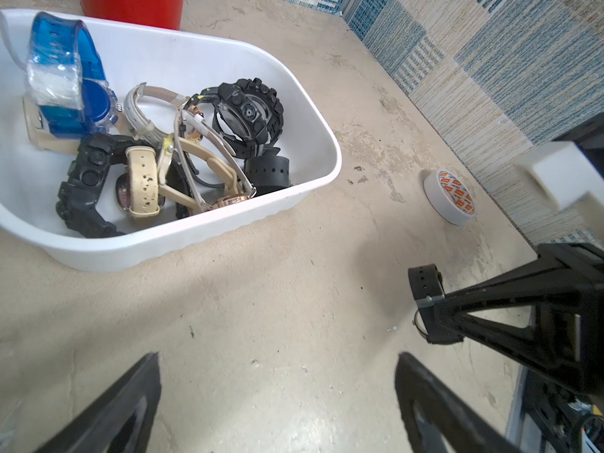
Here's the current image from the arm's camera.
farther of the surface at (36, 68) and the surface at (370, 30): surface at (370, 30)
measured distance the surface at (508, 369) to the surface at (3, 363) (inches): 17.8
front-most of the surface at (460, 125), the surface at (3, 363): surface at (3, 363)
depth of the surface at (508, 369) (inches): 12.8
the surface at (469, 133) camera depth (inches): 23.2
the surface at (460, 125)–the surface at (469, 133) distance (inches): 0.9
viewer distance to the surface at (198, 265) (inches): 7.4
